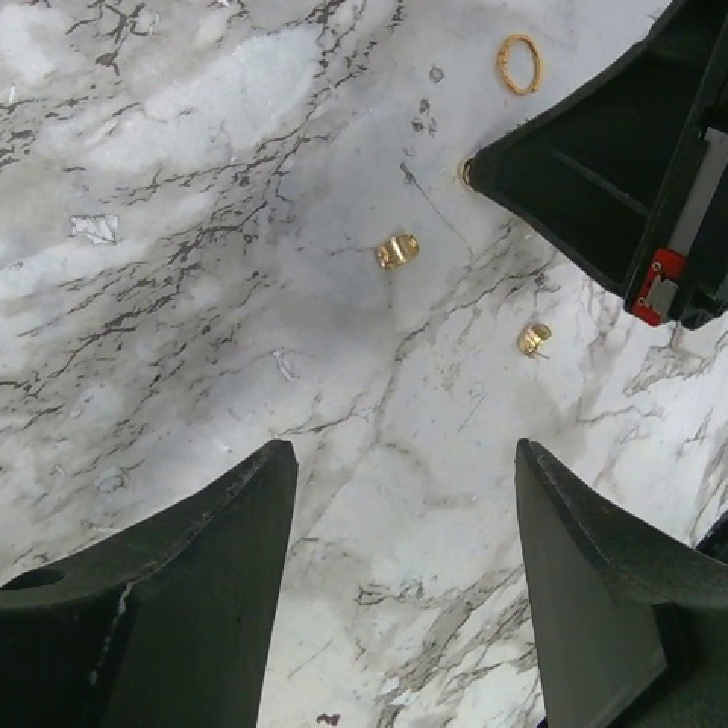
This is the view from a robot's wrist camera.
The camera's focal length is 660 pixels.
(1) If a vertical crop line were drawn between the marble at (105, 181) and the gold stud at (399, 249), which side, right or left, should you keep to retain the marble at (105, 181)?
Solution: Left.
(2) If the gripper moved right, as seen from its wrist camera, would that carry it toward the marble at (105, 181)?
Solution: No.
